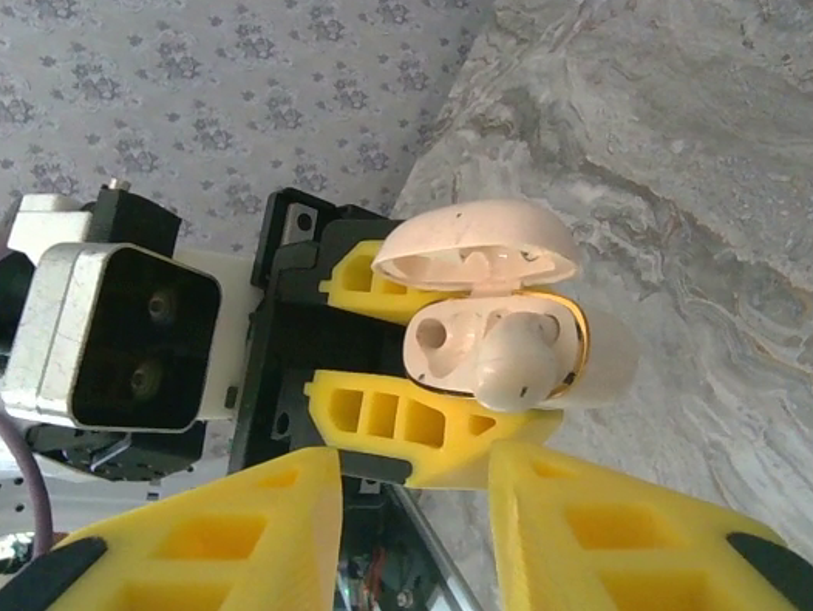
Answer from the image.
In the left-right direction, the tiny pale whitish earbud at x=518, y=370 is displaced from the claw by 1.9 cm right.
The picture puts the tiny pale whitish earbud at x=518, y=370 at a depth of 11.2 cm.
